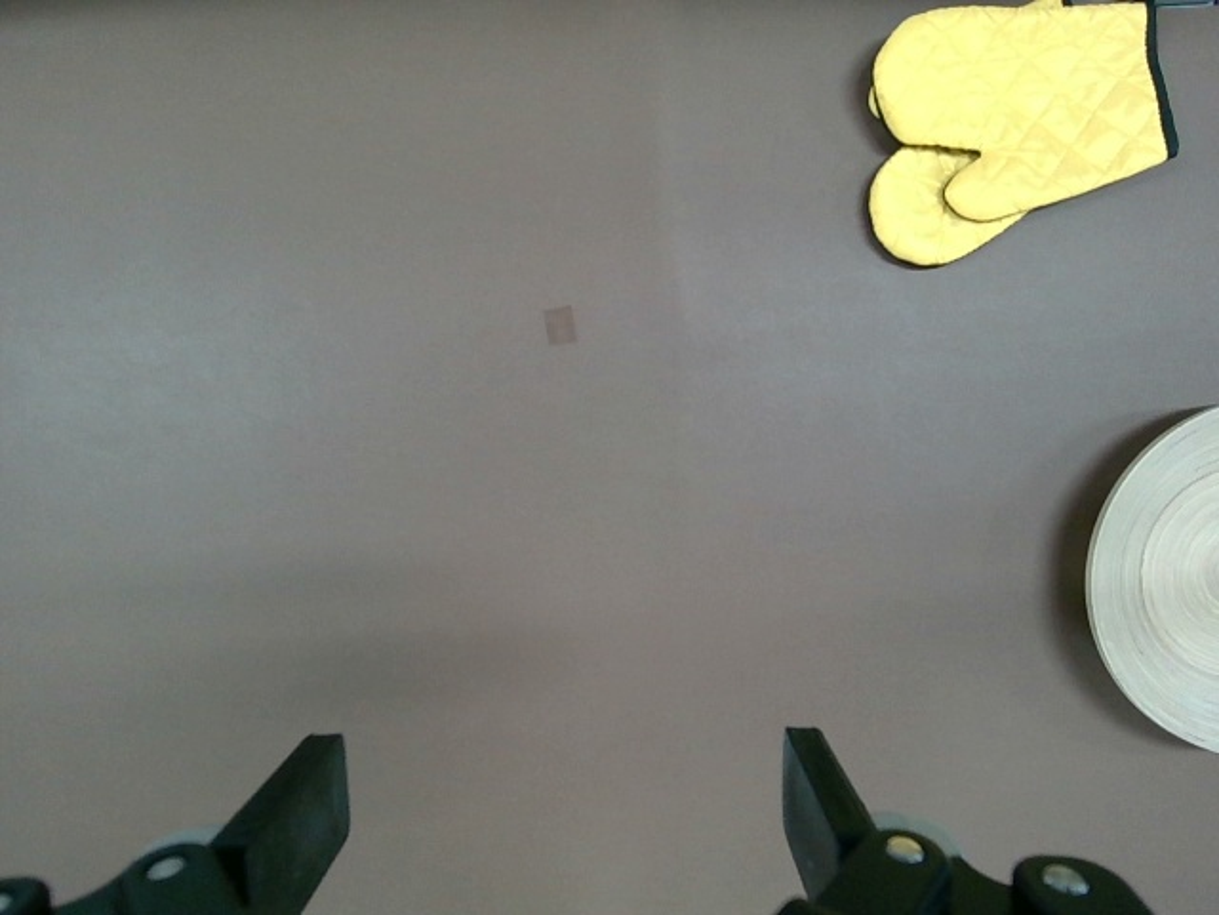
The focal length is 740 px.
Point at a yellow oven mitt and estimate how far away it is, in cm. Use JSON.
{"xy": [1010, 124], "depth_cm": 58.0}
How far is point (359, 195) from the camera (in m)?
0.603
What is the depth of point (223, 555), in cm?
61.8
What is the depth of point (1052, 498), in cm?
62.3
